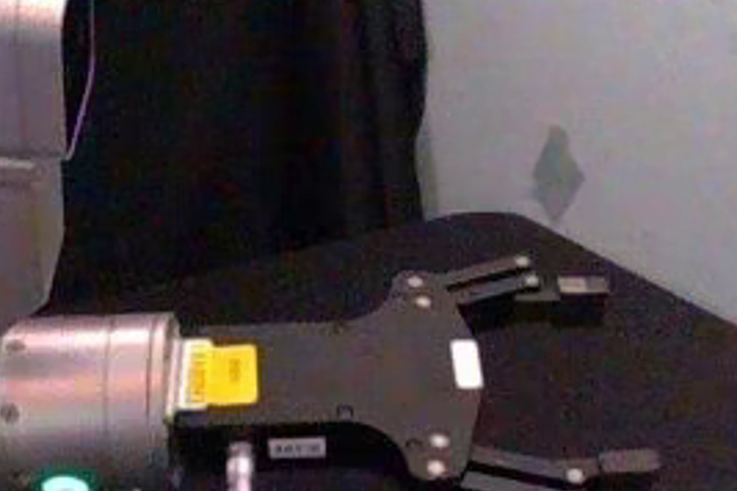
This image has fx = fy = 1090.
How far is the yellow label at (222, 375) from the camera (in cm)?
34.8
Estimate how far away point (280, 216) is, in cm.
100.6
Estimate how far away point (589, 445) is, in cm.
55.0
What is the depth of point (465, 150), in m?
0.93
